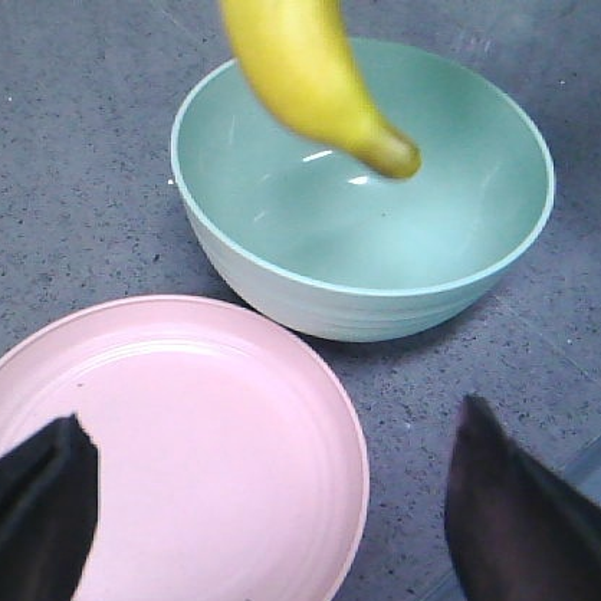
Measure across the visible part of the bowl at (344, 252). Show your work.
Actual size ≈ 18.7 cm
Edge pixels: (190, 220), (550, 157)
Size in pixels = √((550 − 190)² + (220 − 157)²) = 365 px
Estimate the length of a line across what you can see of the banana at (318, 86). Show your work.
Actual size ≈ 3.2 cm
Edge pixels: (270, 112), (357, 66)
Size in pixels = √((357 − 270)² + (112 − 66)²) = 98 px
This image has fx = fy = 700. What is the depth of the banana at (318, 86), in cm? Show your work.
Depth = focal length × actual size / size in pixels = 700 × 3.2 / 98 = 22.9 cm
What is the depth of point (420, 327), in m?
0.348
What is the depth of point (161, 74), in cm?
54.7
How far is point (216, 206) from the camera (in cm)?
40.8
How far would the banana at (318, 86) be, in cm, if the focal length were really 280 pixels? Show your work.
Depth = focal length × actual size / size in pixels = 280 × 3.2 / 98 = 9.1 cm
